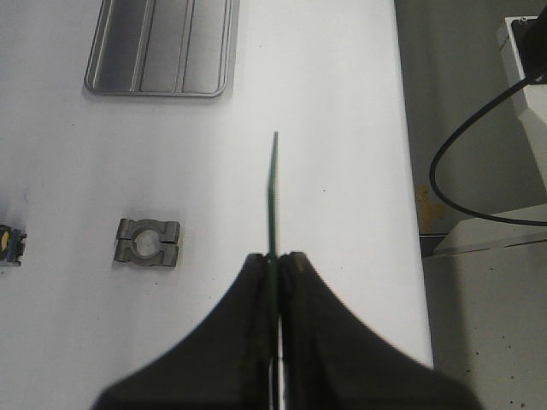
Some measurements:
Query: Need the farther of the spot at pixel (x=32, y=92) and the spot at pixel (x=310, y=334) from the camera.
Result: The spot at pixel (x=32, y=92).
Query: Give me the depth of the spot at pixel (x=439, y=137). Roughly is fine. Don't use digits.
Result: One hundred twenty-one centimetres.
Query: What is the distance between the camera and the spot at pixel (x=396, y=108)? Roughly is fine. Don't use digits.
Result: Forty-two centimetres.
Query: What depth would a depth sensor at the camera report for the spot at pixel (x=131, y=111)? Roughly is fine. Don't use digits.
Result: Forty-two centimetres.
